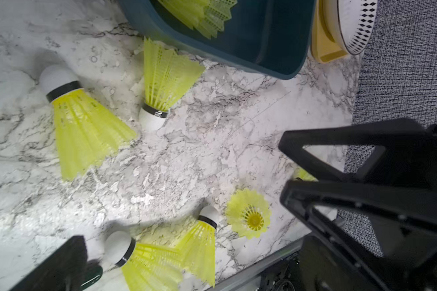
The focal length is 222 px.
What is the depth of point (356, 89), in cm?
57.5
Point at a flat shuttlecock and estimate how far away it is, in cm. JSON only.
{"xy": [88, 134], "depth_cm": 15.7}
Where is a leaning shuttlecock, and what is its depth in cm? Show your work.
Location: (164, 79)
Endpoints: (138, 118), (176, 52)
Apparent size = √((176 - 138)² + (118 - 52)²) = 76 px
Physical size ≈ 7.1 cm
Depth = focal length × physical size / apparent size = 222 × 7.1 / 76 = 20.7 cm
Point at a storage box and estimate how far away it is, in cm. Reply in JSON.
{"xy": [288, 20], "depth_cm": 30.4}
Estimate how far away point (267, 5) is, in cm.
31.6
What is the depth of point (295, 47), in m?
0.293
